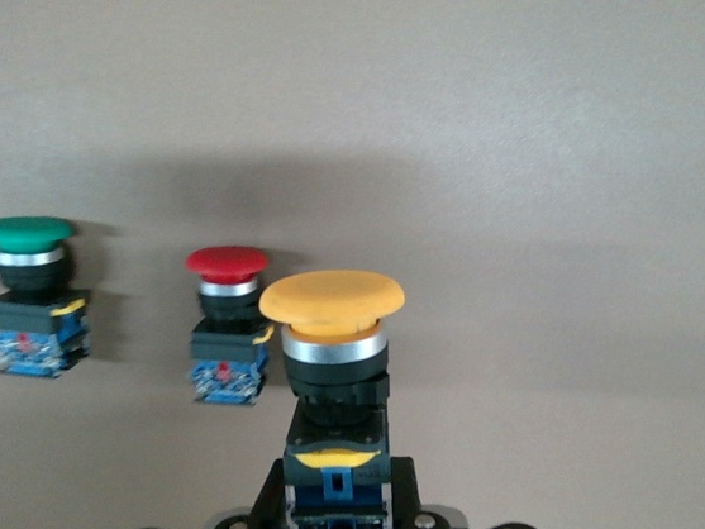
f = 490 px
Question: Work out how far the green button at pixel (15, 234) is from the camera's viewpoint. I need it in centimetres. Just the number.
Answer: 22.9

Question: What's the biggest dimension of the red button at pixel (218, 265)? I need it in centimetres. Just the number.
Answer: 3.8

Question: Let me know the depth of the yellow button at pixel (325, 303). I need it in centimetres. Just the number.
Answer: 12.6

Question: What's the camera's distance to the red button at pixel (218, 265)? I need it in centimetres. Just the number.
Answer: 23.5

